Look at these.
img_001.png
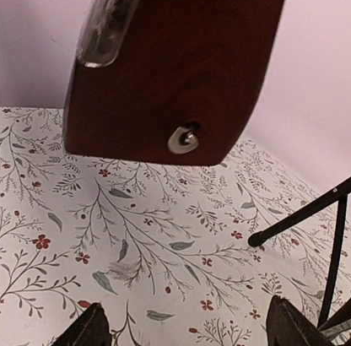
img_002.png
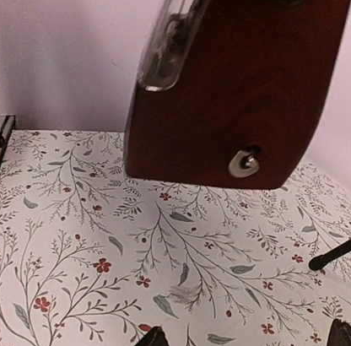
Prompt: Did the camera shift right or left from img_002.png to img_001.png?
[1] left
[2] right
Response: 2

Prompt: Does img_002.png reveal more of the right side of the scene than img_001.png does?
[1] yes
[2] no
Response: 2

